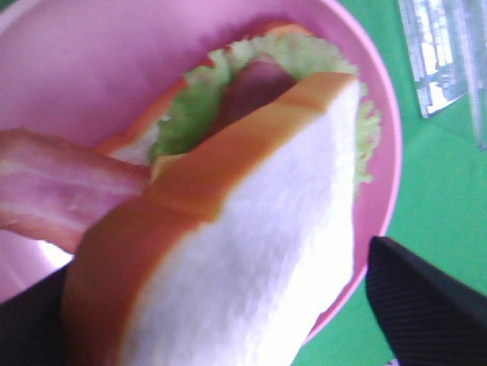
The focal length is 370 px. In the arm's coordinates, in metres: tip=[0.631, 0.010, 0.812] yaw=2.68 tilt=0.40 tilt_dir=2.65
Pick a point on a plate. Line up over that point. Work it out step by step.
Plate: at (85, 64)
Going straight down, the gripper lands at: (183, 181)
Gap right in the image: about -0.037 m
Gap up in the image: about 0.056 m
Image right, in the arm's axes = (cos(yaw), sin(yaw)) = (cos(2.68), sin(2.68)) = (-0.895, 0.445)
Image up, in the arm's axes = (-sin(yaw), cos(yaw)) = (-0.445, -0.895)
Move = gap right * image right + gap up * image up = -0.037 * (-0.895, 0.445) + 0.056 * (-0.445, -0.895) = (0.008, -0.067) m
Goal = tip + move = (0.631, 0.010) + (0.008, -0.067) = (0.639, -0.057) m
Distance to move = sqrt(0.008^2 + (-0.067)^2) = 0.067 m
Lined up already (within 0.02 m)? 0.067 >= 0.02, so no
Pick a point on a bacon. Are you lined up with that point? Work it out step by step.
Bacon: at (58, 186)
Going straight down, the gripper lands at: (183, 181)
Gap right in the image: about -0.052 m
Gap up in the image: about 0.013 m
Image right, in the arm's axes = (cos(yaw), sin(yaw)) = (cos(2.68), sin(2.68)) = (-0.895, 0.445)
Image up, in the arm's axes = (-sin(yaw), cos(yaw)) = (-0.445, -0.895)
Move = gap right * image right + gap up * image up = -0.052 * (-0.895, 0.445) + 0.013 * (-0.445, -0.895) = (0.041, -0.035) m
Goal = tip + move = (0.631, 0.010) + (0.041, -0.035) = (0.672, -0.025) m
Distance to move = sqrt(0.041^2 + (-0.035)^2) = 0.054 m
Lined up (within 0.02 m)? 0.054 >= 0.02, so no
